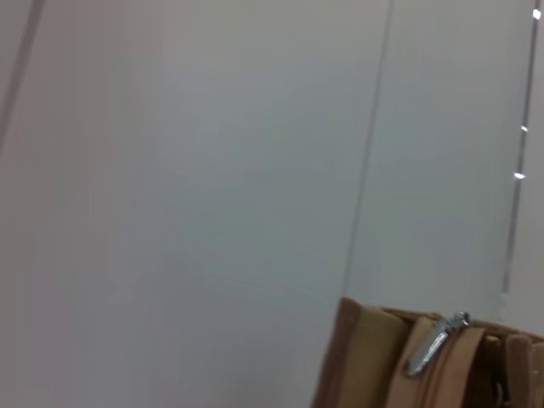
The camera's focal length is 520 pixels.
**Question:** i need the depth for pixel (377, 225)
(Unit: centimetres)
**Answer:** 67.4 cm

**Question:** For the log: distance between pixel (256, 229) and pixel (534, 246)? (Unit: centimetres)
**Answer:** 53.7 cm

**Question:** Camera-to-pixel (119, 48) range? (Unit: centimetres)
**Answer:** 44.8 cm

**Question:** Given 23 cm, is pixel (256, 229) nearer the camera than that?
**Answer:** no

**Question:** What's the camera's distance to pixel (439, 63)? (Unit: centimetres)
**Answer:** 74.2 cm

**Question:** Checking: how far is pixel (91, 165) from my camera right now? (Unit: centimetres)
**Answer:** 43.9 cm

